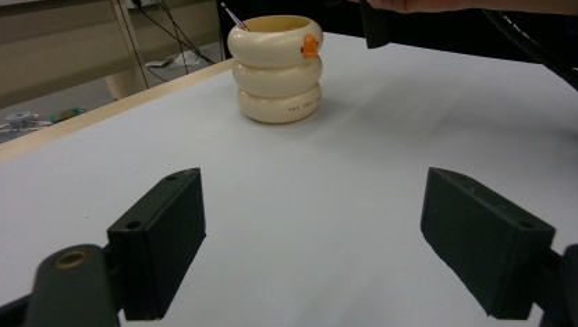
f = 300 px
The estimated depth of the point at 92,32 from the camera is 49 in.
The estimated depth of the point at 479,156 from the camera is 11 in.
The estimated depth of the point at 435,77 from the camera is 17 in.
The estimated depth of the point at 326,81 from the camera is 17 in.
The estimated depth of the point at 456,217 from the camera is 3 in.
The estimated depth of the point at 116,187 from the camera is 11 in.
